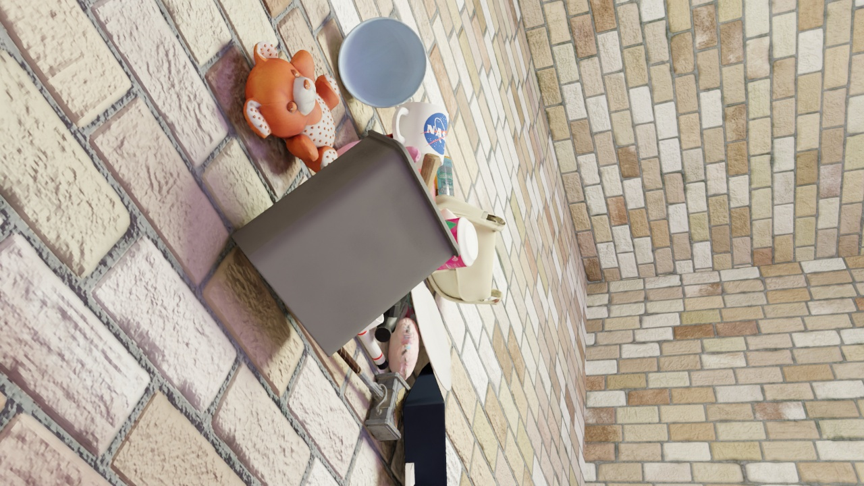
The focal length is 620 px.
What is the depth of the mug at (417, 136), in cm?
106.4
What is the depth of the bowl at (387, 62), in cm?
108.2
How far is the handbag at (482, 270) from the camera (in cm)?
127.8
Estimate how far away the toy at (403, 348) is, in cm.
107.4
